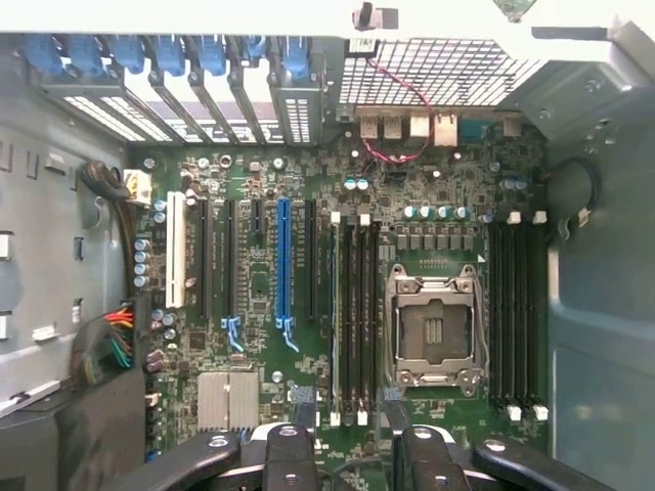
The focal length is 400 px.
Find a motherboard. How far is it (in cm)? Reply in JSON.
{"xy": [333, 270], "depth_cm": 30.7}
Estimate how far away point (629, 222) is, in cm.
24.2
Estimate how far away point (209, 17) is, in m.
0.168
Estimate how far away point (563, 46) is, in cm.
18.8
